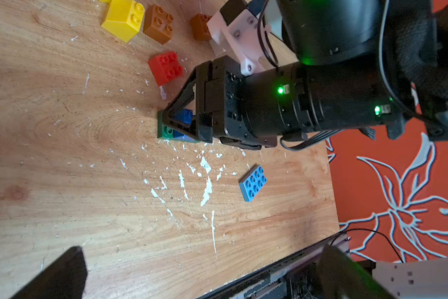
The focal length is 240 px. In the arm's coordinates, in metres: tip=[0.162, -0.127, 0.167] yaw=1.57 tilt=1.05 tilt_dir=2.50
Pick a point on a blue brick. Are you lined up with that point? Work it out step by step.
Blue brick: at (253, 180)
Where the gripper would land, going straight down: (68, 229)
Error right in the picture ≈ 0.274 m
Error up in the picture ≈ 0.051 m
Picture right, in the arm's axes = (cos(yaw), sin(yaw)) = (cos(1.57), sin(1.57)) = (0.001, 1.000)
Picture up, in the arm's axes = (-sin(yaw), cos(yaw)) = (-1.000, 0.001)
Move = error right · picture right + error up · picture up = 0.274 · (0.001, 1.000) + 0.051 · (-1.000, 0.001) = (-0.051, 0.274) m
Goal = tip + move = (0.162, -0.127) + (-0.051, 0.274) = (0.111, 0.147) m
Distance to move = √((-0.051)² + 0.274²) = 0.279 m
Lined up (within 0.02 m)? 0.279 ≥ 0.02, so no
